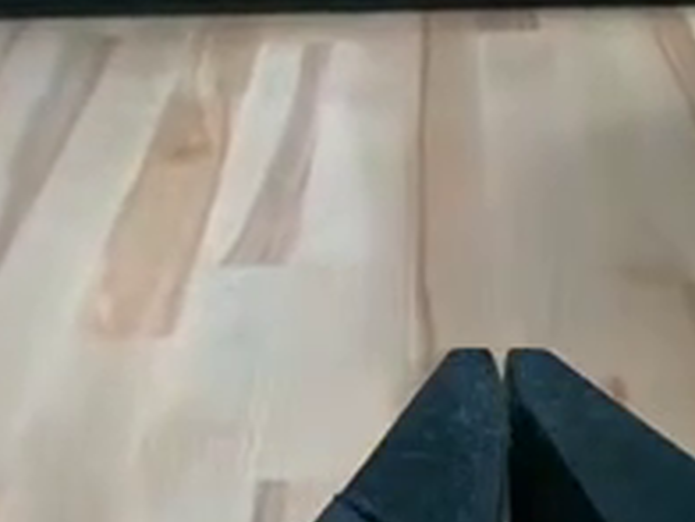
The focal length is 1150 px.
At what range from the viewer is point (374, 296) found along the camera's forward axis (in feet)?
1.598

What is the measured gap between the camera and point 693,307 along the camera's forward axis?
46.6 centimetres

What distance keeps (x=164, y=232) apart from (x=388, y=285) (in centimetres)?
11.3

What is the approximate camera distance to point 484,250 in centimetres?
51.0

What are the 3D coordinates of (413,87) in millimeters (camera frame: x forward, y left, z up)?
(646, -38, 98)

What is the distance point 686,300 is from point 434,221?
0.121 meters

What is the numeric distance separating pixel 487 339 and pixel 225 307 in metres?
0.111

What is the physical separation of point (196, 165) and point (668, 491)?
52.3cm

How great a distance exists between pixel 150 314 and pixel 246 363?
5.5 centimetres

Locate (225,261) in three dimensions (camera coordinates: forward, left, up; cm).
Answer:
(51.4, 5.3, 0.0)

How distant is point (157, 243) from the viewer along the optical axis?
53.0cm

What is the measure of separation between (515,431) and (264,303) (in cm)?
40.0

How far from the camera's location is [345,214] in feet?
1.768

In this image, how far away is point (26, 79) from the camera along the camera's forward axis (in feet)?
2.233

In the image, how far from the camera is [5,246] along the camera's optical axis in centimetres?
53.4

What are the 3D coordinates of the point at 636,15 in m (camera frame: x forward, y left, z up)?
(0.715, -0.183, 0.155)

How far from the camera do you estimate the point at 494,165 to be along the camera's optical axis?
569mm

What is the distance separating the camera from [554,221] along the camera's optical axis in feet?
1.725
